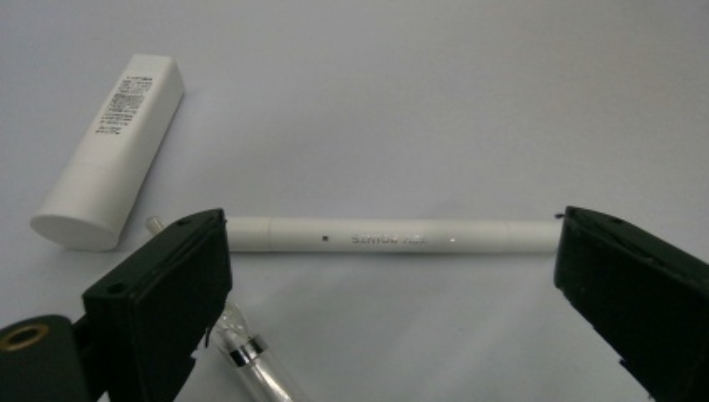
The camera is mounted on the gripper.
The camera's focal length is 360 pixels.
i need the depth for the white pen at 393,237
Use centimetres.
14.0 centimetres
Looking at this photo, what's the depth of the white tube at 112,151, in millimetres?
132 millimetres
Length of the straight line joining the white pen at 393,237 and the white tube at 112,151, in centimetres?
10.9 centimetres
